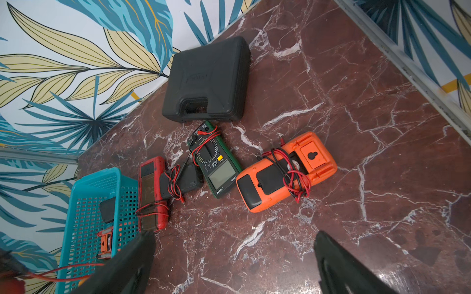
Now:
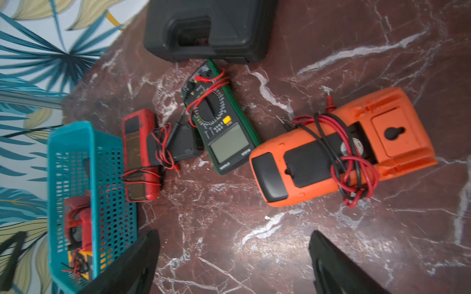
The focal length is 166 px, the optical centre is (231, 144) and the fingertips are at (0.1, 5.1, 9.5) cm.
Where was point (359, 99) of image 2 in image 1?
[293, 138]
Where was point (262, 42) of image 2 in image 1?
[239, 109]
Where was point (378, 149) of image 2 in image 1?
[307, 165]
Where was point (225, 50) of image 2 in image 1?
[216, 115]
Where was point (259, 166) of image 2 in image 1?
[242, 184]
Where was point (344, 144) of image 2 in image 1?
[288, 164]
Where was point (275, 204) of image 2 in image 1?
[254, 209]
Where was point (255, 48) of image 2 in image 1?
[235, 113]
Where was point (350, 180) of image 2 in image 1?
[294, 185]
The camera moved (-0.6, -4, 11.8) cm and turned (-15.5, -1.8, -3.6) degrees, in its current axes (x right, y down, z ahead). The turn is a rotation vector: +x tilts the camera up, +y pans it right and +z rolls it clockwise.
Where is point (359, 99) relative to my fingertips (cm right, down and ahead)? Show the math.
Same point in image 1: (293, 138)
Lens distortion: small
With the camera's turn undone = (293, 138) rotated by (15.5, 1.8, 3.6) degrees = (304, 96)
Shift in x = 304 - 359 = -55 px
Pixels from centre = 304 - 231 = 73 px
Depth = (focal length · move right - pixels from centre · move ahead) / shift = (166 · (-0.6) - 73 · 11.8) / (-55) = (-99.6 - 861.4) / (-55) = -961 / (-55) = 17.5 cm
Right of the camera ≈ 13.5 cm
Down from the camera ≈ -4.5 cm
From the fingertips = (right, down, depth) - fingertips = (13.5, -4.5, 17.5) - (0.1, 5.1, 9.5) = (13.4, -9.6, 8.0) cm
Between the fingers? no
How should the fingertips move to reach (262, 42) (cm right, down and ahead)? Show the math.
Same point in image 1: (239, 109)
Lens distortion: small, but non-square pixels can throw off triangulation
Estimated depth ≈ 23.2 cm
Right of the camera ≈ 4.3 cm
Down from the camera ≈ -13.5 cm
From the fingertips = (right, down, depth) - fingertips = (4.3, -13.5, 23.2) - (0.1, 5.1, 9.5) = (4.2, -18.6, 13.7) cm
Between the fingers? no
